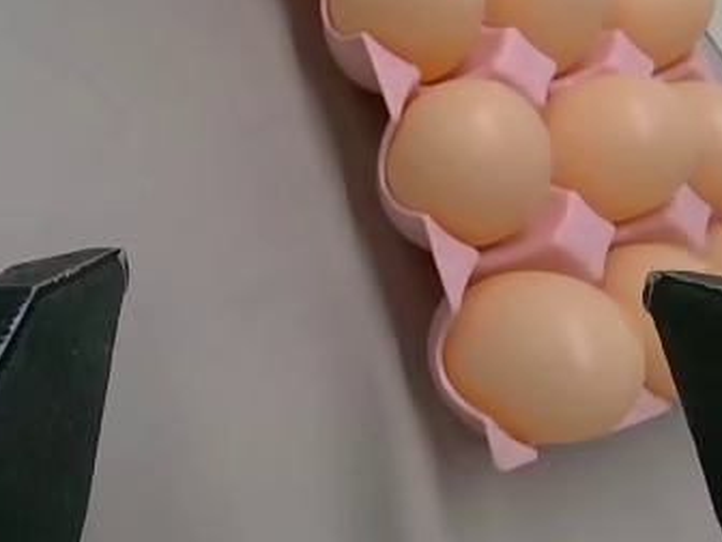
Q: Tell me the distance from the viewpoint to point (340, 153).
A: 23.3 cm
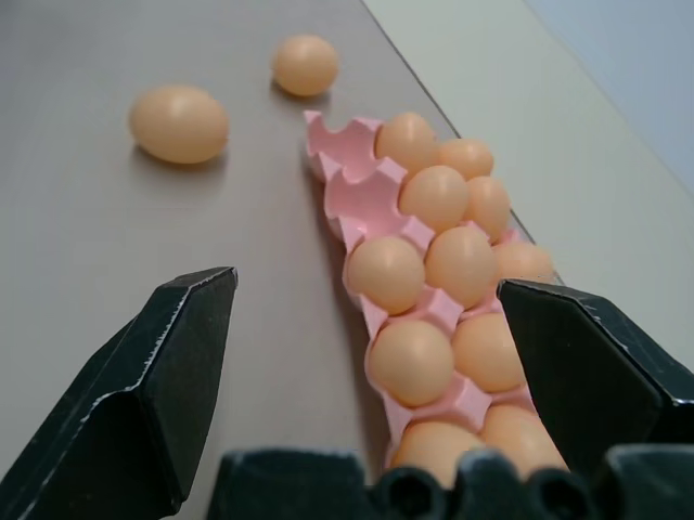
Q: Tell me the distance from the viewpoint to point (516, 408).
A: 21.1 cm
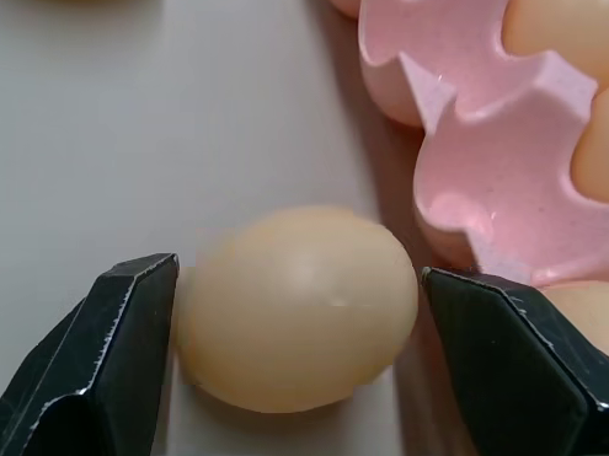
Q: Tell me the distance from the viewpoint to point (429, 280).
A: 10.4 cm
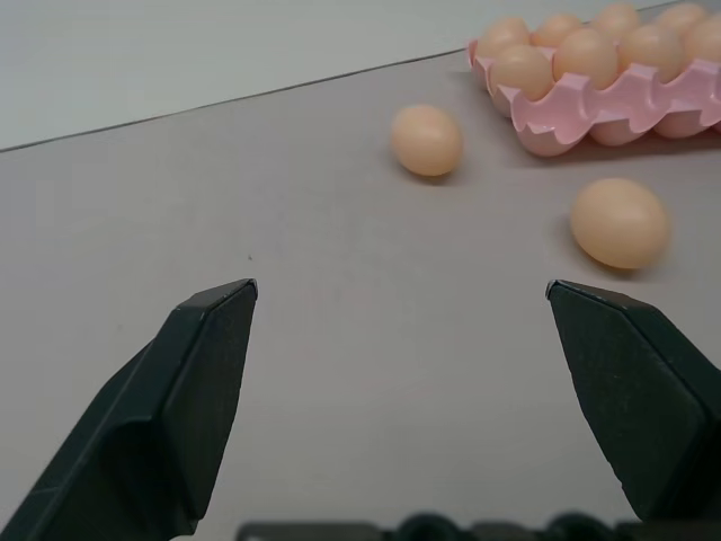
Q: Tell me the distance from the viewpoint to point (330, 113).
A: 32.4 cm
